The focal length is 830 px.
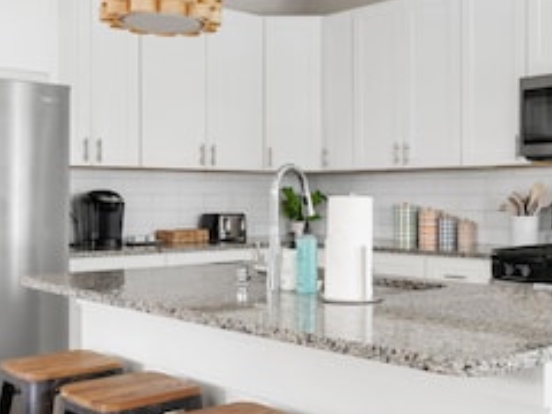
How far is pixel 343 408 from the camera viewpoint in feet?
6.97

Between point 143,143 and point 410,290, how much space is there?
9.42 ft

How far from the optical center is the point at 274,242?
2.48 m

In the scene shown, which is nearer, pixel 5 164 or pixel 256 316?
pixel 256 316

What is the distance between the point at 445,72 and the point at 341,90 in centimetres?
88

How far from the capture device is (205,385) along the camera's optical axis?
2.62 meters

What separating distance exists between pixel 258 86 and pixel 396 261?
155 centimetres

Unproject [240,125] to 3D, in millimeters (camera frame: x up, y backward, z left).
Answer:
(521, -5391, 212)

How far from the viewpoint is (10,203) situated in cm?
411

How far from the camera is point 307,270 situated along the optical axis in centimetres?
239

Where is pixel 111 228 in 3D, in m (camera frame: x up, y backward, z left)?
(-0.12, -4.99, 0.93)

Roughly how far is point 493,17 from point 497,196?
1066mm

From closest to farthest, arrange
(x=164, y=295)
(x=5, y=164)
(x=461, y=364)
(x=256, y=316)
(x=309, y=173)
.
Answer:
(x=461, y=364) → (x=256, y=316) → (x=164, y=295) → (x=5, y=164) → (x=309, y=173)

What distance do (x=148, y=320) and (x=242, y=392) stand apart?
22.3 inches

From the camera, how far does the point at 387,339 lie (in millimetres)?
1666

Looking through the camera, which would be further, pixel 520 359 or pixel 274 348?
pixel 274 348

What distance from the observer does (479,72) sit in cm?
446

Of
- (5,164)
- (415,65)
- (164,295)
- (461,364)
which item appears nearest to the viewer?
(461,364)

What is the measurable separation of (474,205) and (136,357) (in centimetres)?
264

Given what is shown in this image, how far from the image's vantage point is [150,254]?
4.77 meters

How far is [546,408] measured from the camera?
1642 mm

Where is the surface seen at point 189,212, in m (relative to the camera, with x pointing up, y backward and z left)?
(-0.04, -5.65, 0.55)

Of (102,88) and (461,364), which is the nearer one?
(461,364)
